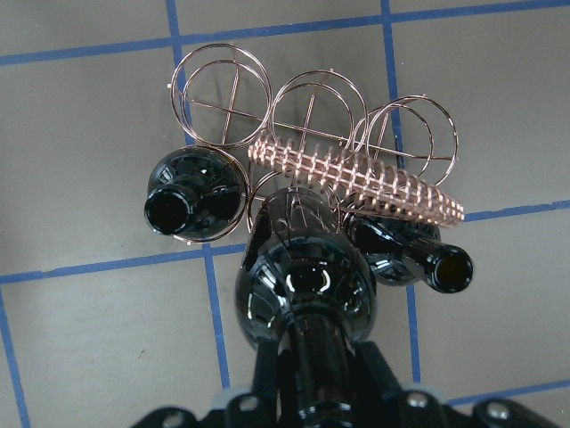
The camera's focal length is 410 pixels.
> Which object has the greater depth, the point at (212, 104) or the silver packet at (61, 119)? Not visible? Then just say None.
None
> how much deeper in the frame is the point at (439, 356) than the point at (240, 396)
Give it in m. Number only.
0.407
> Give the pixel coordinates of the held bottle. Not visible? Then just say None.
(304, 277)
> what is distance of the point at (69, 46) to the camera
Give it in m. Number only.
0.443
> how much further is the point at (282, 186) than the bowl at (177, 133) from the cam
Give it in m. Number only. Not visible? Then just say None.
None
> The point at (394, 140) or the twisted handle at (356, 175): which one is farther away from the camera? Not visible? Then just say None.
point at (394, 140)
